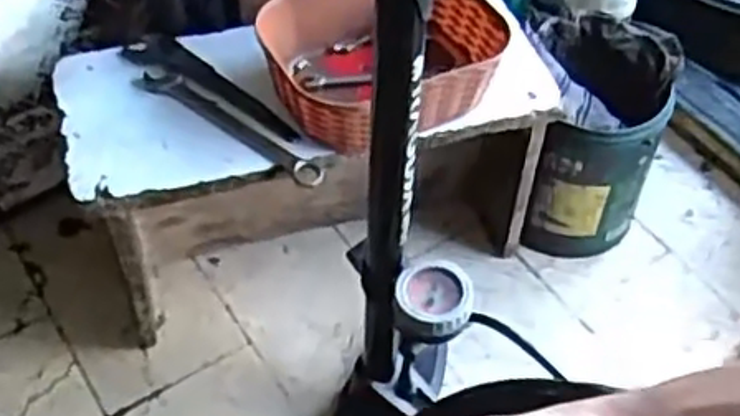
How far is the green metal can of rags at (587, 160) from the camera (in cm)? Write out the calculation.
Edges: (603, 14), (600, 254)
Actual span: about 26.9 cm
Span in pixels = sqrt((603 - 600)^2 + (254 - 14)^2) = 240 px
Focal length: about 940 px
Depth = focal length * actual span / span in pixels = 940 * 26.9 / 240 = 105.4 cm
